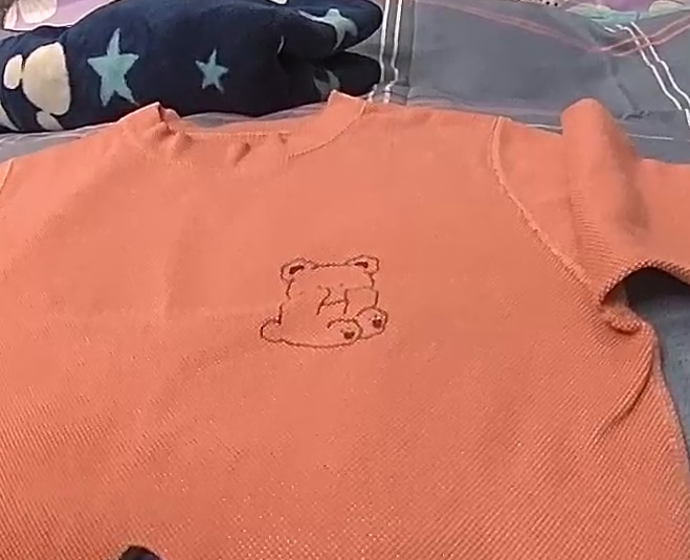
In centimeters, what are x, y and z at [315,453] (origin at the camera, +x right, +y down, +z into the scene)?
(-1.0, 5.6, 20.2)

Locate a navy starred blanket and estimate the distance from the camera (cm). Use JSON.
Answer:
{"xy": [177, 60], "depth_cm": 42.3}

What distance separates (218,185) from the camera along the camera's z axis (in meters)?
0.338

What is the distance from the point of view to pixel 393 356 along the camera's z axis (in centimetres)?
23.4

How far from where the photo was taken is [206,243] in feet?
0.984

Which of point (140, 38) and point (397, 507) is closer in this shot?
point (397, 507)

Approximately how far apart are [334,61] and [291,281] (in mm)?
292

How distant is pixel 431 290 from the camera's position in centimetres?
26.0

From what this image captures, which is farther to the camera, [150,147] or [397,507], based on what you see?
[150,147]

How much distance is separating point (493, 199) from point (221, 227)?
0.133 m

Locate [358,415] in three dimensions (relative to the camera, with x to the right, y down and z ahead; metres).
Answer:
(0.004, 0.045, 0.214)

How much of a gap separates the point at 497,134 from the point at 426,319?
158mm

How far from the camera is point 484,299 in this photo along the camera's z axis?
9.96 inches

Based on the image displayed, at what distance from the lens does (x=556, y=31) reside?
69.9 cm

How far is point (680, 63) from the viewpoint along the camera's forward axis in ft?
2.066

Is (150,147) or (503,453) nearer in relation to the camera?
(503,453)

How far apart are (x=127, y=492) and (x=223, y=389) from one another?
0.052 m

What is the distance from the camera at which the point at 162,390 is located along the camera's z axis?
229 mm
